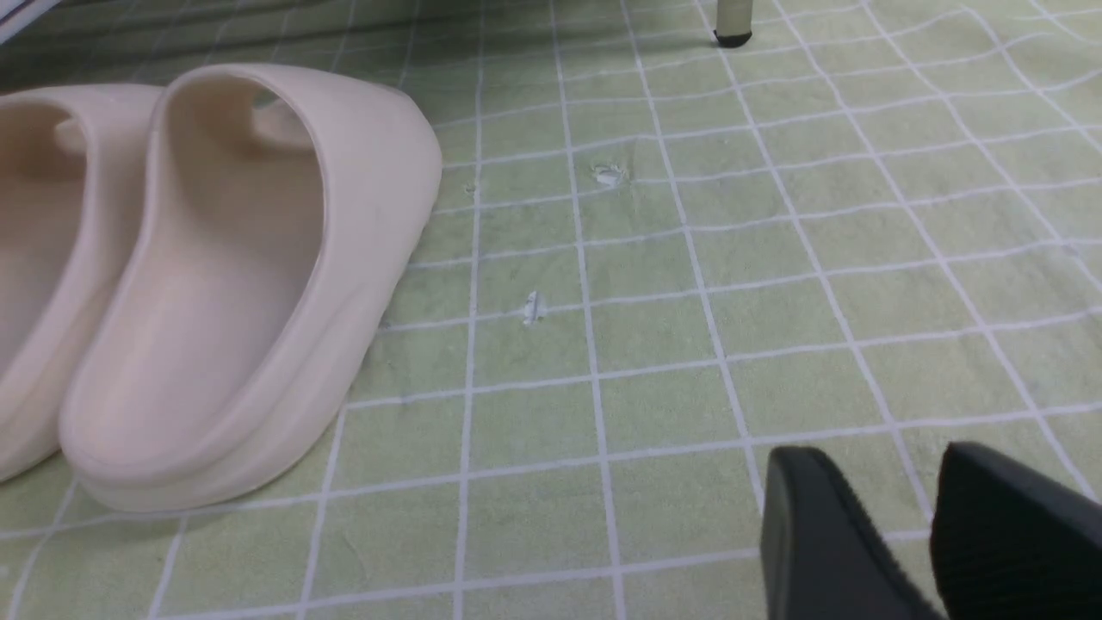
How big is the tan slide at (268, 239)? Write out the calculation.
Actual span ≈ 17.3 cm
Edges: (185, 506), (321, 72)
Span in pixels = sqrt((321 - 185)^2 + (506 - 72)^2) = 455 px
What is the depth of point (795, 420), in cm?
26.3
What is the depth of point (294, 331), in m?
0.268
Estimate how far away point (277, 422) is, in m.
0.269
